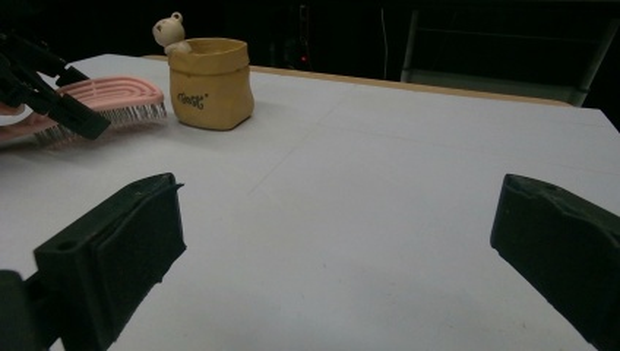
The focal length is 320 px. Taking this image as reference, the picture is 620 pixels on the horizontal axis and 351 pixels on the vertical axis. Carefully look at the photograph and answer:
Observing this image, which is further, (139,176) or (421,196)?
(139,176)

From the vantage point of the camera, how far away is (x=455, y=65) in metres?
1.59

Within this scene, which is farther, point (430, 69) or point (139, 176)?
point (430, 69)

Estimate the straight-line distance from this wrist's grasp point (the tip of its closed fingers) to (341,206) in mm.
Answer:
112

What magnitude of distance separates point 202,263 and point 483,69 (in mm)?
1742

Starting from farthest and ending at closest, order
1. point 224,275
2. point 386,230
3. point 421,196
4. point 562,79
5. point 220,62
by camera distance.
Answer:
point 562,79 → point 220,62 → point 421,196 → point 386,230 → point 224,275

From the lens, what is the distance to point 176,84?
31.0 cm

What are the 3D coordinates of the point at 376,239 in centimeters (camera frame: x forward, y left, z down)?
(19.6, -4.1, 3.9)

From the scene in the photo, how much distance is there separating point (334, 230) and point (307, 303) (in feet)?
0.18

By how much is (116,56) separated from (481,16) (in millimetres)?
1529

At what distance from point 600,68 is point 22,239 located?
71.54 inches

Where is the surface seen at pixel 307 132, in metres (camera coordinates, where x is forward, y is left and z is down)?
(0.323, 0.002, -0.043)

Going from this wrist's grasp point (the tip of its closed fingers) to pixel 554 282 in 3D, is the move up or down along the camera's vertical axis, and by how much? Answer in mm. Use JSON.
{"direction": "down", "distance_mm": 17}

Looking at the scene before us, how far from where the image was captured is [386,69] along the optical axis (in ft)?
5.60

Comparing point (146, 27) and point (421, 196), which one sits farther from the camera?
point (146, 27)

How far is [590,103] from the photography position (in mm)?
1356

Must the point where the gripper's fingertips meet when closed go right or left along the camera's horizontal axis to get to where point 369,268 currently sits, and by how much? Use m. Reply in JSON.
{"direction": "right", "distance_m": 0.025}

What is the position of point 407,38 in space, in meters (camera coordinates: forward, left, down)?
(1.584, -0.490, -0.683)

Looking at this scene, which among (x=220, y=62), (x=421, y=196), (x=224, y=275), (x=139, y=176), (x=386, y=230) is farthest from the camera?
(x=220, y=62)

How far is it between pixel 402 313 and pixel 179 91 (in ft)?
0.91

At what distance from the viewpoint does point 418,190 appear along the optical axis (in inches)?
9.32

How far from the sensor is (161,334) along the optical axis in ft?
0.48

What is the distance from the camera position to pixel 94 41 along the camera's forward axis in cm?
126.5

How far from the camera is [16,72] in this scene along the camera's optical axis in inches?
9.29

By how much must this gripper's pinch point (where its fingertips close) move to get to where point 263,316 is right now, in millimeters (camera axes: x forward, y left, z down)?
(40, 31, 62)

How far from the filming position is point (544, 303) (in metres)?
0.16

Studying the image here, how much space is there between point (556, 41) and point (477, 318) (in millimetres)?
1700
